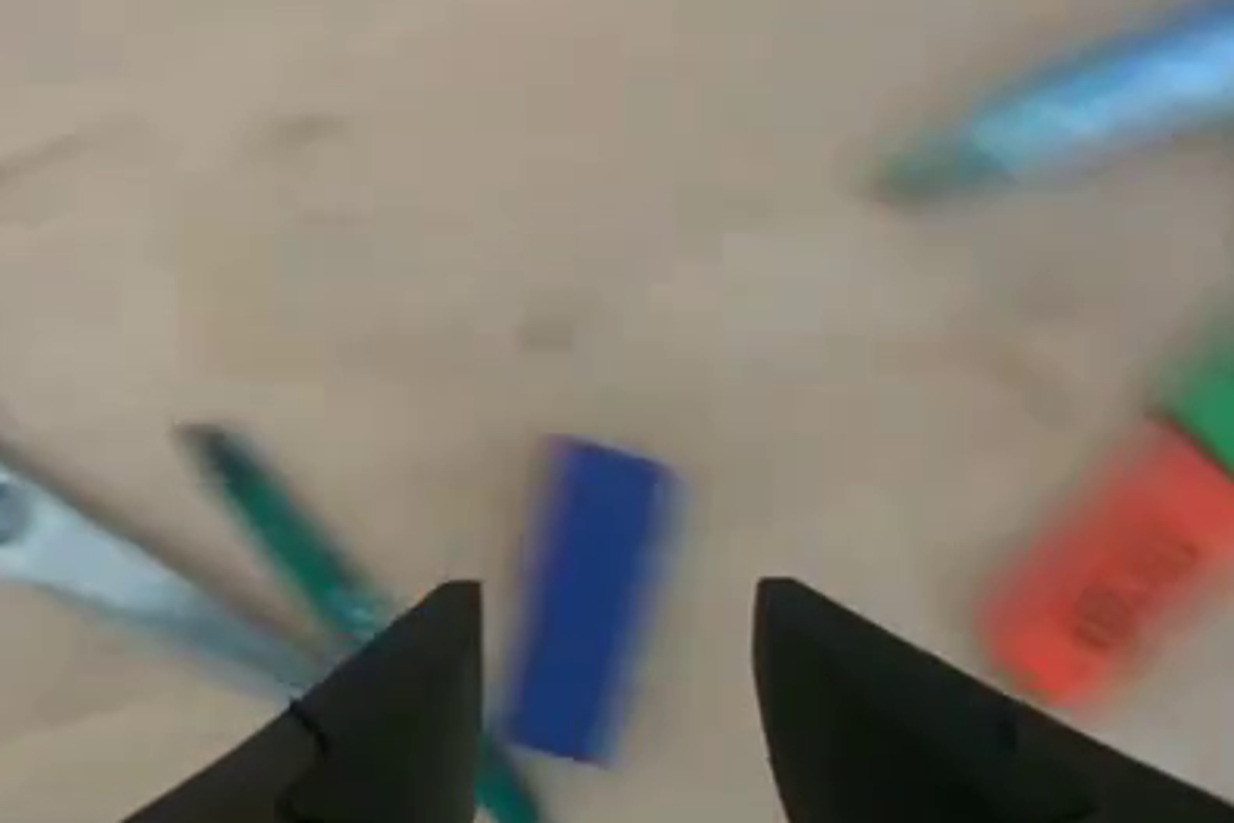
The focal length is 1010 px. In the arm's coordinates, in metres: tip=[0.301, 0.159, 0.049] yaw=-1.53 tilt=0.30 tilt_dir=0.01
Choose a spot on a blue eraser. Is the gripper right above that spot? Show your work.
Blue eraser: pixel (587, 600)
Spot straight below the gripper: (593, 556)
Error right in the picture ≈ -0.001 m
Error up in the picture ≈ -0.008 m
Picture right, in the arm's axes = (cos(yaw), sin(yaw)) = (cos(-1.53), sin(-1.53)) = (0.041, -0.999)
Picture up, in the arm's axes = (-sin(yaw), cos(yaw)) = (0.999, 0.041)
Move = error right × picture right + error up × picture up = -0.001 × (0.041, -0.999) + (-0.008) × (0.999, 0.041) = (-0.008, 0.001) m
Target = tip + move = (0.301, 0.159) + (-0.008, 0.001) = (0.293, 0.160) m
Distance to move = √((-0.008)² + 0.001²) = 0.008 m
Lined up (within 0.02 m)? 0.008 < 0.02, so yes
